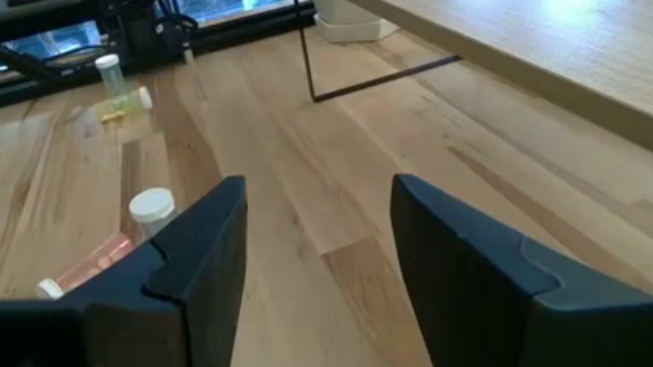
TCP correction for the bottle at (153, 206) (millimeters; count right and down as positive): [-86, 104]
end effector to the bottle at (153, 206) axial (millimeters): 164
